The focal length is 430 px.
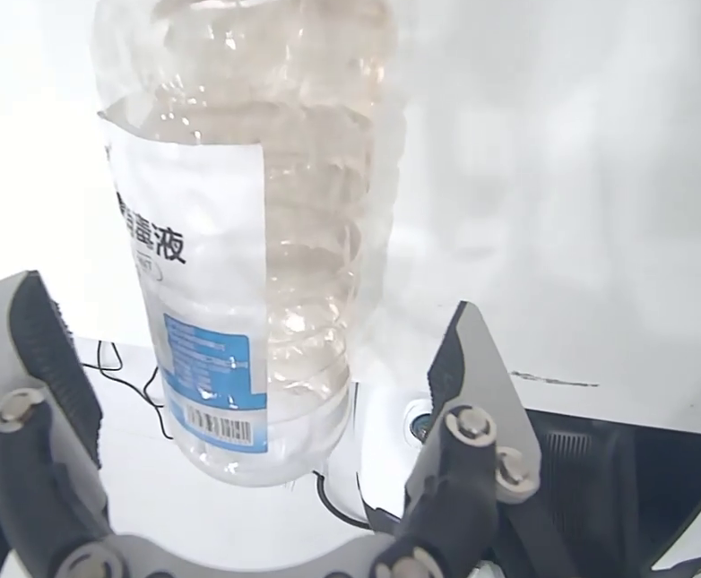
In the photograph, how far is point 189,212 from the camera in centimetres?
8.1

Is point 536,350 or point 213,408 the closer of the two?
point 213,408

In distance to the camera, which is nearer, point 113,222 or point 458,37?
point 458,37

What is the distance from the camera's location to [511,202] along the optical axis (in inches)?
5.63

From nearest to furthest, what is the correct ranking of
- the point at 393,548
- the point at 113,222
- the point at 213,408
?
the point at 393,548
the point at 213,408
the point at 113,222

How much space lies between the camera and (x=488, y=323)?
17.0 cm

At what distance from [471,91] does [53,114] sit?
13.7 centimetres

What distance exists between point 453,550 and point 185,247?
72 millimetres

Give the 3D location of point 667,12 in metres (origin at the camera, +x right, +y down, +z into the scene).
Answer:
(0.076, -0.066, 0.113)

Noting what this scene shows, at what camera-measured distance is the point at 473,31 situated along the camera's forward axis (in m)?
0.117

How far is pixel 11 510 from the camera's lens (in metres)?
0.056

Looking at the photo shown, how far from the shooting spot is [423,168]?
0.139 m

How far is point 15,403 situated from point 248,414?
58 millimetres

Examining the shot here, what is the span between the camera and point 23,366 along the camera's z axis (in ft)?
0.257

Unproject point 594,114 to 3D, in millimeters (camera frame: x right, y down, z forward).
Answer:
(65, -47, 127)

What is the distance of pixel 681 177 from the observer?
0.135 meters

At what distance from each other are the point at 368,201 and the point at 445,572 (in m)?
0.106

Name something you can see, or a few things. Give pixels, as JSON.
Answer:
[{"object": "clear plastic labelled bottle", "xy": [243, 172]}]
